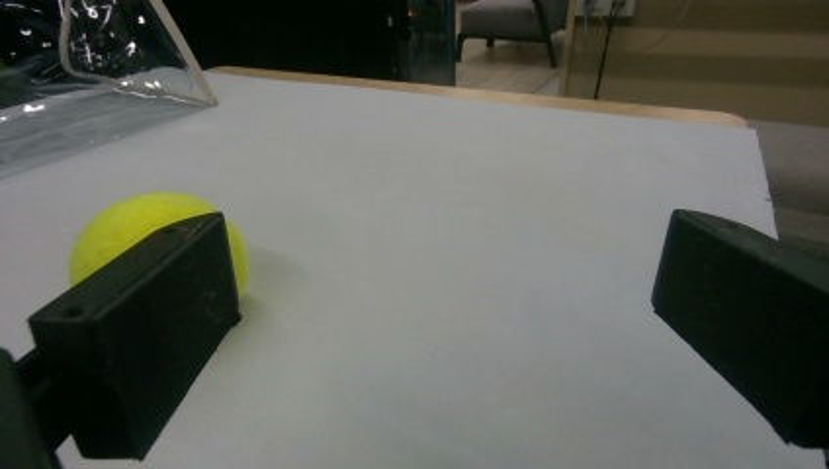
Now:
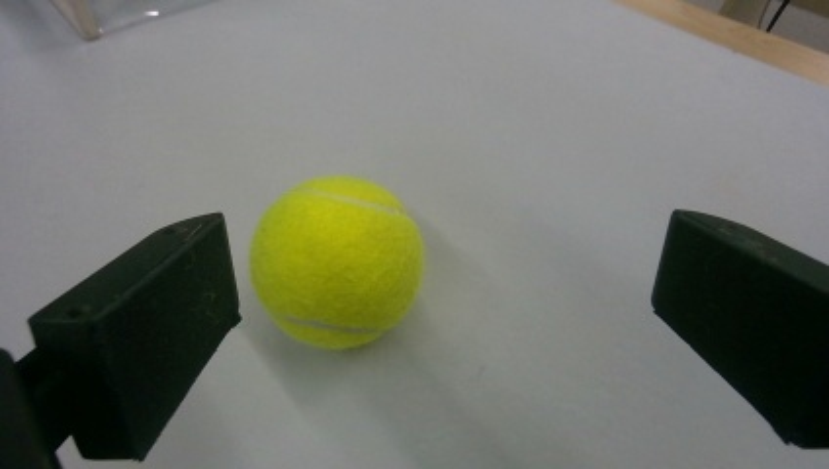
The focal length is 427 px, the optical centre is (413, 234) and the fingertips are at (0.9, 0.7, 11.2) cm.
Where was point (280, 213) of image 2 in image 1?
[94, 220]
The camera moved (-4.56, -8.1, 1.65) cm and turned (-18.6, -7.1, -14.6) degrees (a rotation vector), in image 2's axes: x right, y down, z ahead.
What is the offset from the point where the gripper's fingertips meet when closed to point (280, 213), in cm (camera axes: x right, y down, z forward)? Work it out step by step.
In image 1: (94, 220)
Lens distortion: small
Corrected for the turn = (94, 220) rotated by (18.6, 7.1, 14.6) degrees = (176, 6)
Shift in y = 6 - 213 = -207 px
Pixels from centre = 6 - 234 = -228 px
Depth = (focal length * move down - pixels from centre * move ahead) / shift = (427 * (-8.1) - (-228) * 1.65) / (-207) = (-3458.7 - (-376.2)) / (-207) = -3082.5 / (-207) = 14.9 cm
Right of the camera = (x - centre x) * depth / focal length = (280 - 413) * 14.9 / 427 = -4.6 cm
Down from the camera = (y - centre y) * depth / focal length = (213 - 234) * 14.9 / 427 = -0.7 cm
From the fingertips = (right, down, depth) - fingertips = (-4.6, -0.7, 14.9) - (0.9, 0.7, 11.2) = (-5.5, -1.4, 3.7) cm
Would closing now pinch that exact spot? no
